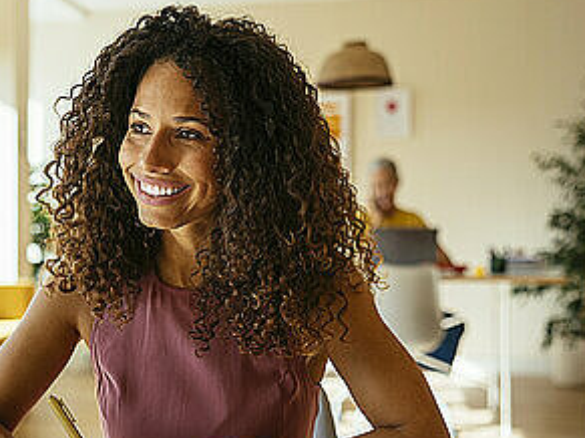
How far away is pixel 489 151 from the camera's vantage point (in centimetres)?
772

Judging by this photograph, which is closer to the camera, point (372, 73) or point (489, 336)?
point (372, 73)

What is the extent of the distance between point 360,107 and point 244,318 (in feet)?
21.3

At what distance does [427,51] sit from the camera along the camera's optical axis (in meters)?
7.80

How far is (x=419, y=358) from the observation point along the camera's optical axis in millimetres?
4900

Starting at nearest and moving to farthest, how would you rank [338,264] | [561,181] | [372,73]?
[338,264] < [372,73] < [561,181]

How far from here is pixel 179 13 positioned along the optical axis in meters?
1.65

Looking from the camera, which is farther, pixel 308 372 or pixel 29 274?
pixel 29 274

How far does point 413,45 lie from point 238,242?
6463mm

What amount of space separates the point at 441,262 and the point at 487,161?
6.06ft

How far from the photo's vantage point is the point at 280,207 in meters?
1.58

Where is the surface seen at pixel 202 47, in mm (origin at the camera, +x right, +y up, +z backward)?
(-136, 256, -1574)

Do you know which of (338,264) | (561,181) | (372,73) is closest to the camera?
(338,264)

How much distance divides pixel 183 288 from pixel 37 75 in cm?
693

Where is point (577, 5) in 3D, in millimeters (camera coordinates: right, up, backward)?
(1976, 1487, -7659)

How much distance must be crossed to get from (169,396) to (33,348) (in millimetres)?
228

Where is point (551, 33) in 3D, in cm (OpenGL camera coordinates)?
(181, 130, -770)

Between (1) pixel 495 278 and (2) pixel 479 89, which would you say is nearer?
(1) pixel 495 278

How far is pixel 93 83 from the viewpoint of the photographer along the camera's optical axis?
1.68 metres

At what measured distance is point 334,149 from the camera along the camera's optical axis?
173cm

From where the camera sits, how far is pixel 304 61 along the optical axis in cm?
791

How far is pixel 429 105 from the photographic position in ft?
25.6

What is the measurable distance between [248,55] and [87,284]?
0.43 m
